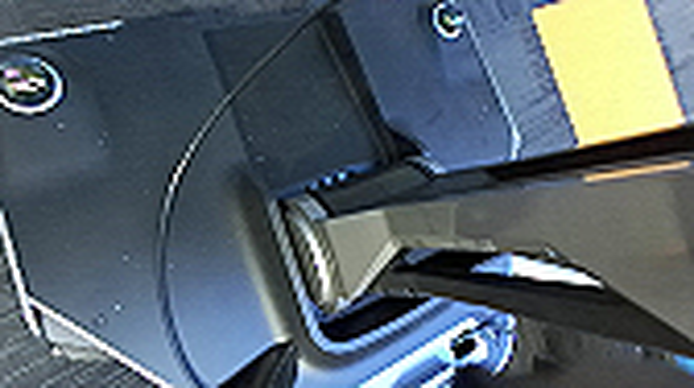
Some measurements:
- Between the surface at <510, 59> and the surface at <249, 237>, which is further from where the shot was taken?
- the surface at <510, 59>
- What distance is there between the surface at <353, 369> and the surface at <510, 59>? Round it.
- 97 cm
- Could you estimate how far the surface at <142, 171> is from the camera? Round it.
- 37 cm
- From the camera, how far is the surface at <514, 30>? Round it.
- 104 cm
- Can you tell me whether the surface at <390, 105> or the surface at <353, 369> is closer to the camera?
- the surface at <353, 369>
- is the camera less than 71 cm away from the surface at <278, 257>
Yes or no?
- yes
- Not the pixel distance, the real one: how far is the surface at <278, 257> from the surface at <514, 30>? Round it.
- 103 cm
